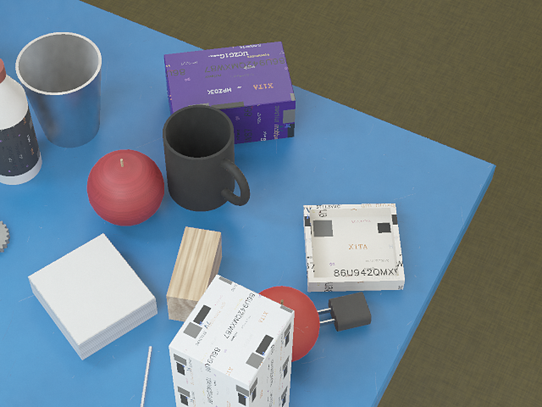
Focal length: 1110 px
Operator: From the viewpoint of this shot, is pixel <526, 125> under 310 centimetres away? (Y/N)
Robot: Y
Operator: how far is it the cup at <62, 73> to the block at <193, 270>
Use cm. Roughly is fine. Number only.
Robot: 30
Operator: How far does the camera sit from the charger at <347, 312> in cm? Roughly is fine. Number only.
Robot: 109
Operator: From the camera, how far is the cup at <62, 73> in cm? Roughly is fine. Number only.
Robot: 122
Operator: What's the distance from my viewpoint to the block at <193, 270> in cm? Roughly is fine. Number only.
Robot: 108
